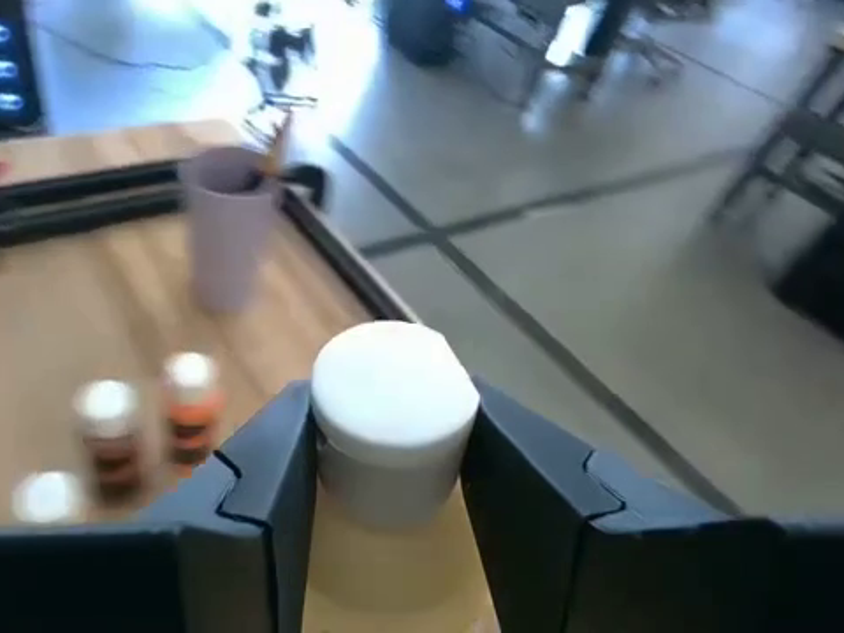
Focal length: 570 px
Q1. In this photo, which way should my eyes move to go from the white cap at (389, 408) to the purple cup at (224, 222), right or left?
[1] left
[2] right
A1. [1]

Q2. If the arm's fingers were set just wide enough for the white cap at (389, 408), would they be too narrow for the purple cup at (224, 222)?
[1] yes
[2] no
A2. [1]

Q3. If a depth image from this camera shows near things brighter, would the purple cup at (224, 222) appear darker than the white cap at (389, 408)?
[1] no
[2] yes
A3. [2]

Q4. The gripper is over the purple cup at (224, 222) and must go to the white cap at (389, 408). Which way across the image should it move, left or right?
[1] left
[2] right
A4. [2]

Q5. In 'the white cap at (389, 408) is ___ the camera than the purple cup at (224, 222)', which phrase, closer to or farther from, would make the sentence wrong?
[1] closer to
[2] farther from
A5. [2]

